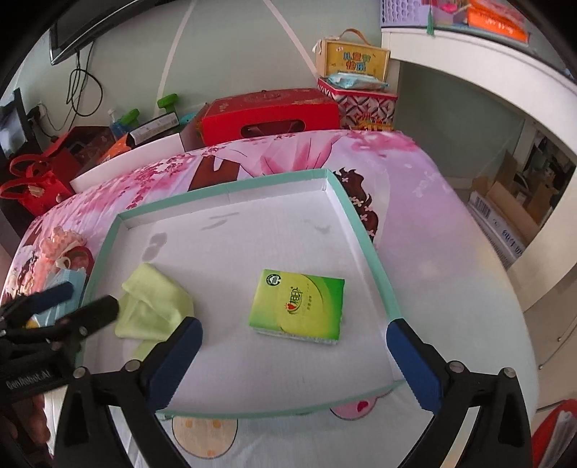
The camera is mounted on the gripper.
- closer to viewer point <377, 223> vs point <355, 428>: point <355, 428>
- viewer distance to the tray seen at <224, 187> (centimeters): 24.6
- point <365, 351> z distance from camera (centimeters): 14.9
- farther from lens, point <192, 269> or point <154, 212>: point <154, 212>
- point <154, 212> distance from the tray seen at <224, 187> (centimeters): 10.4
